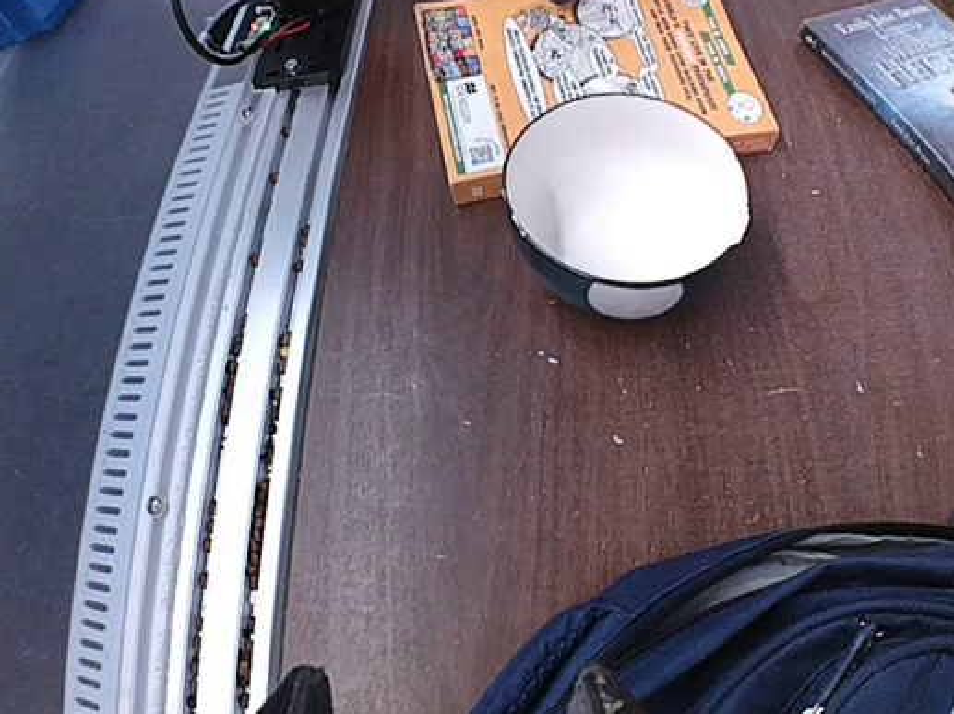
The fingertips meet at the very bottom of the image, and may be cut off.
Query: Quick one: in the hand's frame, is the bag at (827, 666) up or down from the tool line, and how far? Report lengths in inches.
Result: down 2.7 in
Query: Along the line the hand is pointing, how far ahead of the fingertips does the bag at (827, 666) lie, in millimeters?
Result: around 44 mm
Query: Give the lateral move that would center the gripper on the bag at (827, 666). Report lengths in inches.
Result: right 4.9 in
